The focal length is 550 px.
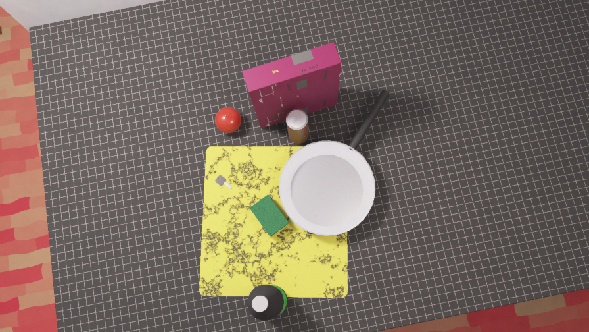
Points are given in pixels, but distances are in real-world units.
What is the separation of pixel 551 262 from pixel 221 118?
893mm

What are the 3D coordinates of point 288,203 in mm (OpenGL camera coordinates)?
(-16, -94, -1373)

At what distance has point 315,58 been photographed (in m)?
1.187

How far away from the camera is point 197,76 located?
1.485 meters

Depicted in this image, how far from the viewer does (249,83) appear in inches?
46.48

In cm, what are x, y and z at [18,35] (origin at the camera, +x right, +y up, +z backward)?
(-130.3, 61.7, -257.6)

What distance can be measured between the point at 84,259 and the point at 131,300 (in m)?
0.162

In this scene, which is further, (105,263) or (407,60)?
(407,60)

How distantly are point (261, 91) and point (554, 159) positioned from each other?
778mm

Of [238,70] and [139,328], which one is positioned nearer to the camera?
[139,328]

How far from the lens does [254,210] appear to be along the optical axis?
1361mm

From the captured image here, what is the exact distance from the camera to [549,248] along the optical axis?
1347mm

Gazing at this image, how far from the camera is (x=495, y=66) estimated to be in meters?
1.456

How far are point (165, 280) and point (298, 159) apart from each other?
0.452 m

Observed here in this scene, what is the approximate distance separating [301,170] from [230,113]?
23.3 centimetres

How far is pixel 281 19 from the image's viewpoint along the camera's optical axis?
1.512m

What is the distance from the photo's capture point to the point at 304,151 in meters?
1.390

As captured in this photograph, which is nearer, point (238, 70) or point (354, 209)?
point (354, 209)

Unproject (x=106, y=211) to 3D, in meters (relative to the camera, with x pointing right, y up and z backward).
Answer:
(-0.486, -0.117, -1.412)

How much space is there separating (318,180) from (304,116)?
0.186m

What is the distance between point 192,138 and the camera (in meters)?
1.446
